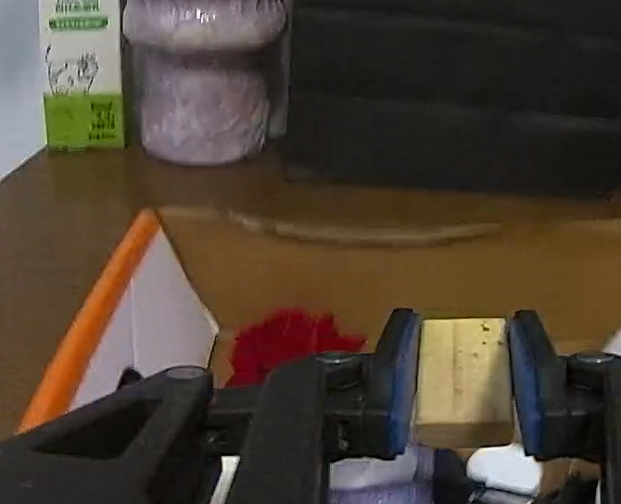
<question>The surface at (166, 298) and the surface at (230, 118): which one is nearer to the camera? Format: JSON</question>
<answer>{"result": "surface at (166, 298)"}</answer>
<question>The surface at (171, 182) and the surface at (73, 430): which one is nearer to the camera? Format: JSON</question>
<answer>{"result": "surface at (73, 430)"}</answer>
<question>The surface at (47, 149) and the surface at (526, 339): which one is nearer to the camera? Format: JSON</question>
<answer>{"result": "surface at (526, 339)"}</answer>
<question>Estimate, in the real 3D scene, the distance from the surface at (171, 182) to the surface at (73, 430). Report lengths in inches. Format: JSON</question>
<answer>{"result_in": 17.8}</answer>
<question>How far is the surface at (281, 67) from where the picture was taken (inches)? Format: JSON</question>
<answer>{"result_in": 21.8}</answer>
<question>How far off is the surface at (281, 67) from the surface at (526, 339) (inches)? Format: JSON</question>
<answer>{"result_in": 18.5}</answer>
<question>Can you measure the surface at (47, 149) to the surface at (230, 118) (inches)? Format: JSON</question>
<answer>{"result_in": 6.9}</answer>
